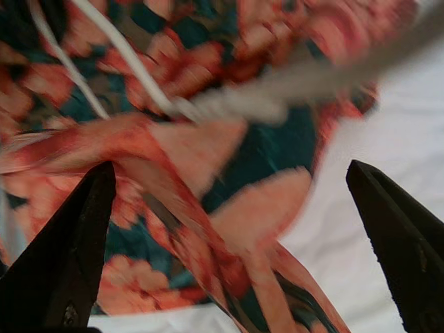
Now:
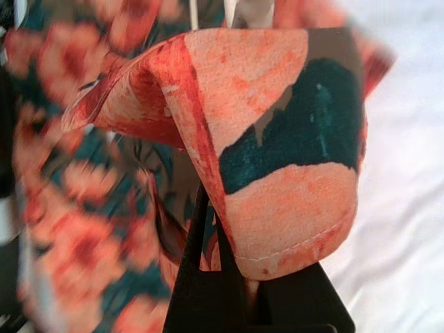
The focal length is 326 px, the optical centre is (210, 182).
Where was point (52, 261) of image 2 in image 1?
[29, 216]
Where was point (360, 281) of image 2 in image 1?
[322, 252]
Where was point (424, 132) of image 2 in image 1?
[395, 125]
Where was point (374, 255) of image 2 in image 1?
[336, 230]
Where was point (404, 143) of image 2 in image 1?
[378, 133]
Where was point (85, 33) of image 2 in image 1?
out of view
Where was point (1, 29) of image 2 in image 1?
out of view
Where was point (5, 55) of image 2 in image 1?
out of view
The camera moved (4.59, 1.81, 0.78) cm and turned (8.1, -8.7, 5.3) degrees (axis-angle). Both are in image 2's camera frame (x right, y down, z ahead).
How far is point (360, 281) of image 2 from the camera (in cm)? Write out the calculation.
Same point in image 1: (322, 252)
Lens distortion: small
Corrected for the turn = (322, 252) rotated by (-8.1, 8.7, -5.3) degrees = (396, 294)
Shift in x = 396 - 360 = 36 px
Pixels from centre = 396 - 210 = 186 px
Depth = (focal length × move right - pixels from centre × move ahead) / shift = (326 × 4.59 - 186 × 0.78) / 36 = (1496.34 - 145.08) / 36 = 1351.26 / 36 = 37.5 cm
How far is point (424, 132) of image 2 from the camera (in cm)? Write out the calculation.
Same point in image 1: (395, 125)
Lens distortion: small
Corrected for the turn = (395, 125) rotated by (-8.1, 8.7, -5.3) degrees = (458, 148)
Shift in x = 458 - 424 = 34 px
Pixels from centre = 458 - 210 = 248 px
Depth = (focal length × move right - pixels from centre × move ahead) / shift = (326 × 4.59 - 248 × 0.78) / 34 = (1496.34 - 193.44) / 34 = 1302.9 / 34 = 38.3 cm
